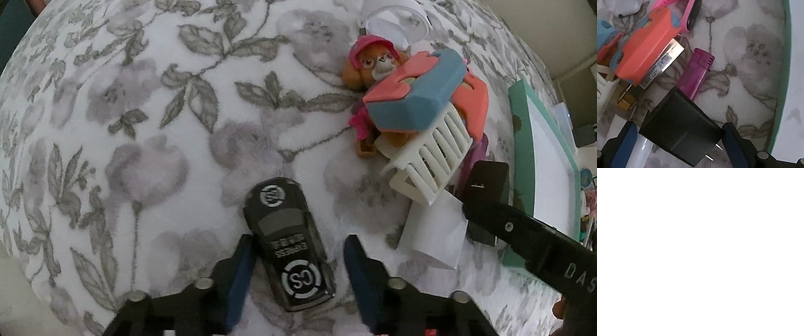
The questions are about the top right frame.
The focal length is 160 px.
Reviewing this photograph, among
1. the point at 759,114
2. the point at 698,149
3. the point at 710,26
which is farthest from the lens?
the point at 710,26

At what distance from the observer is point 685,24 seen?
141mm

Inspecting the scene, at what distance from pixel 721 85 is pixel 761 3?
10.7 cm

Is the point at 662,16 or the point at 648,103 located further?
the point at 648,103

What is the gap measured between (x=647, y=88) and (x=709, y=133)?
71mm

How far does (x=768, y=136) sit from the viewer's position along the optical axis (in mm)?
128

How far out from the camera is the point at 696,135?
10.7cm

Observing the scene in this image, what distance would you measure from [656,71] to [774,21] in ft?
0.439

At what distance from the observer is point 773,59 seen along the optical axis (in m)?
0.140

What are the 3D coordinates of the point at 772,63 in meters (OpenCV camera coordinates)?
(0.070, -0.019, 0.140)

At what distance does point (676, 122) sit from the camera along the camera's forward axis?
0.334ft

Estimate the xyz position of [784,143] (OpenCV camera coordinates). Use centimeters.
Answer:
(8.0, 5.4, 12.3)

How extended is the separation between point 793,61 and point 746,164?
0.365 ft

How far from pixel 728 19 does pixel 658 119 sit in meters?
0.121

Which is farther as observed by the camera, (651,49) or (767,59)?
(767,59)

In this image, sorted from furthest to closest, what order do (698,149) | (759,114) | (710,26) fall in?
(710,26)
(759,114)
(698,149)

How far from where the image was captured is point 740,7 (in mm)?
154

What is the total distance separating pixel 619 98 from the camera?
0.423 ft

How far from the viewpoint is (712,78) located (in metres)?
0.145

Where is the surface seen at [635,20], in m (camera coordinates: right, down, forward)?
(-0.078, -0.080, 0.170)

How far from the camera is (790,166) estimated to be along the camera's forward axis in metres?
0.071

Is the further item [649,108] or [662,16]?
[649,108]

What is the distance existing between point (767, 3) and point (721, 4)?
0.055 metres
